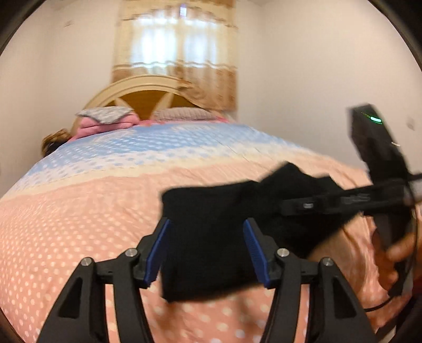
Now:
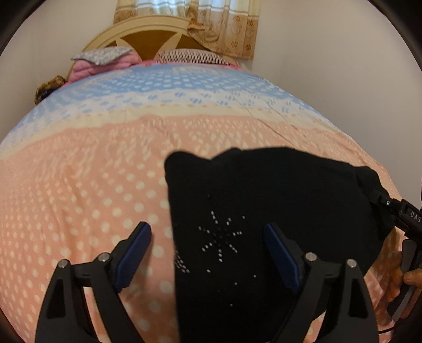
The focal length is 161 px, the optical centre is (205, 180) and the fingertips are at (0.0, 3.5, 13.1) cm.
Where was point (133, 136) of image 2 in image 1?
[171, 182]
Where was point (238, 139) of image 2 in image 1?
[244, 177]
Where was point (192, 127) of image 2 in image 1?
[212, 174]
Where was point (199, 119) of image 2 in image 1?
[213, 168]
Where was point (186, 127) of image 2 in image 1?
[208, 174]
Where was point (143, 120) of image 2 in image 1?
[173, 171]
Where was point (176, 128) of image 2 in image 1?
[201, 175]
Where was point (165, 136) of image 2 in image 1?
[197, 181]
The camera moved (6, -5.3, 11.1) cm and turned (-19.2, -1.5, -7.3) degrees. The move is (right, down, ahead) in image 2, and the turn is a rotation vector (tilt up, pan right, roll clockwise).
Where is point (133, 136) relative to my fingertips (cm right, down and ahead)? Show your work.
In image 1: (171, 182)
Lens distortion: too large to triangulate
Depth by eye ≈ 24.7 cm
Right of the camera ≈ -12.3 cm
Down from the camera ≈ -7.5 cm
From the fingertips = (right, down, depth) − fingertips = (-12.3, -7.5, 24.7) − (0.0, 3.5, 13.1) = (-12.3, -11.0, 11.6) cm
Between the fingers? no
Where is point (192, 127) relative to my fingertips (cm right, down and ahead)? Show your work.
In image 1: (212, 174)
Lens distortion: small
With the camera's turn undone = (212, 174) rotated by (19.2, 1.5, 7.3) degrees = (221, 119)
Parallax in x = 221 − 192 = 29 px
Pixels from centre = 221 − 205 = 16 px
Depth = (focal length × move right − pixels from centre × move ahead) / parallax = (161 × 6 − 16 × 11.1) / 29 = (966 − 177.6) / 29 = 788.4 / 29 = 27.2 cm
Right of the camera ≈ -2.3 cm
Down from the camera ≈ -9.2 cm
From the fingertips = (right, down, depth) − fingertips = (-2.3, -9.2, 27.2) − (0.0, 3.5, 13.1) = (-2.3, -12.7, 14.1) cm
Between the fingers? no
